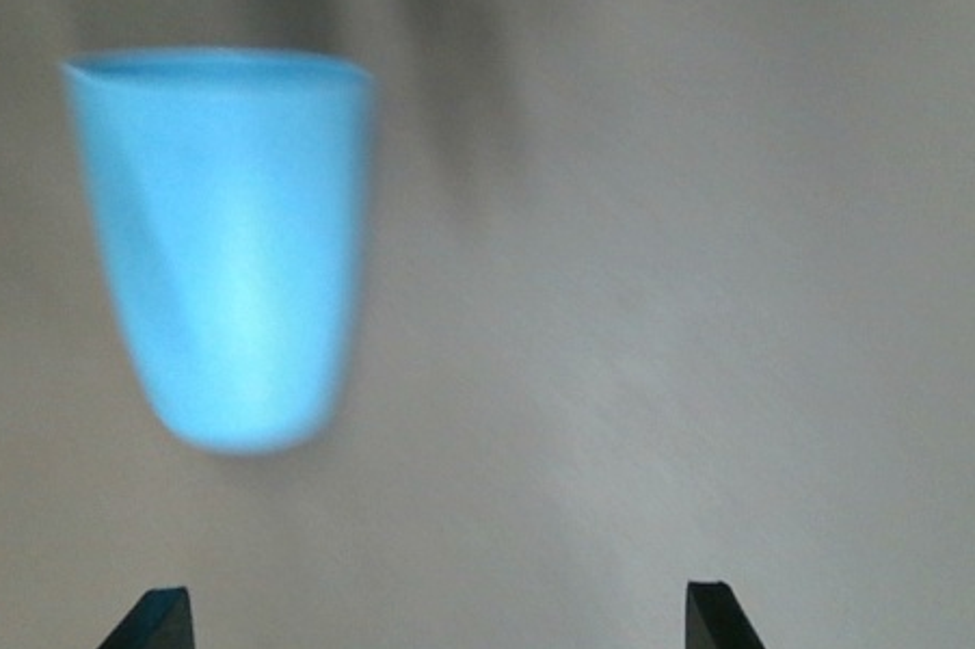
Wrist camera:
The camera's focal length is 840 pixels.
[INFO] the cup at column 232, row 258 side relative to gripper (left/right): left
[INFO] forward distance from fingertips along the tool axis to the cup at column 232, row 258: 2.2 in
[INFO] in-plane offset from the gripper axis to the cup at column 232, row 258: left by 2.2 in, up by 2.5 in
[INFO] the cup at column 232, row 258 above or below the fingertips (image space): above
